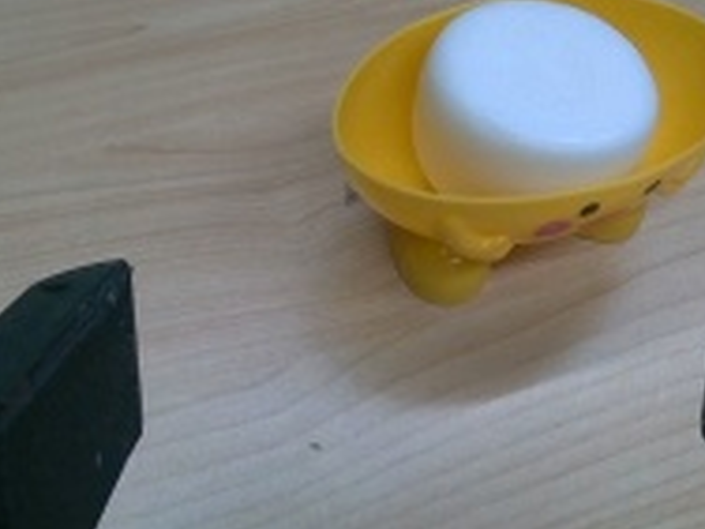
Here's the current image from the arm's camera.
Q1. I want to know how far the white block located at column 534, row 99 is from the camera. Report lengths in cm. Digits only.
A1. 21.0

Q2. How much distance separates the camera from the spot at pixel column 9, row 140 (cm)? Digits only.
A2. 26.9

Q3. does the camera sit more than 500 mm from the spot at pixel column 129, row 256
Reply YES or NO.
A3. NO

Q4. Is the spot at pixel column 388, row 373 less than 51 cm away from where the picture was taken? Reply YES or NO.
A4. YES

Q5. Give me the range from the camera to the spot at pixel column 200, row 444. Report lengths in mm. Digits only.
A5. 216

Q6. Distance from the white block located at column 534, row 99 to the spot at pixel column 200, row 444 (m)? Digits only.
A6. 0.126

